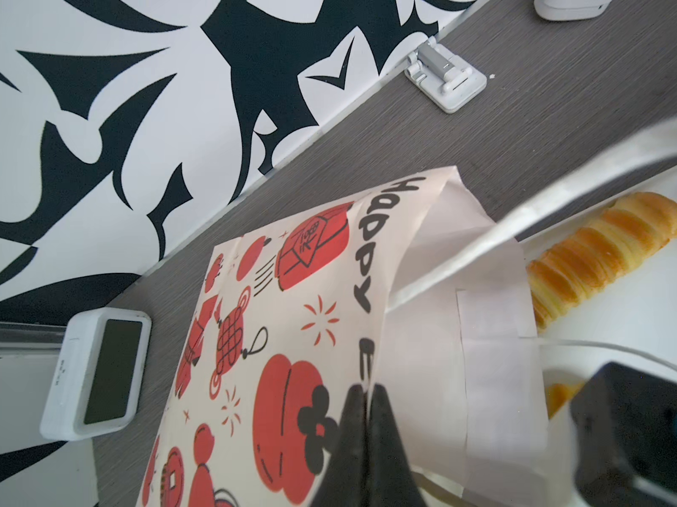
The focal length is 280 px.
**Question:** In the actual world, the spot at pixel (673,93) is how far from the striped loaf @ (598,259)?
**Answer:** That's roughly 22.4 cm.

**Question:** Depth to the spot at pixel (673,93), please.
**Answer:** Roughly 27.2 cm.

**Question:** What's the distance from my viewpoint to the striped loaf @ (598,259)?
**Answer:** Approximately 23.2 cm.

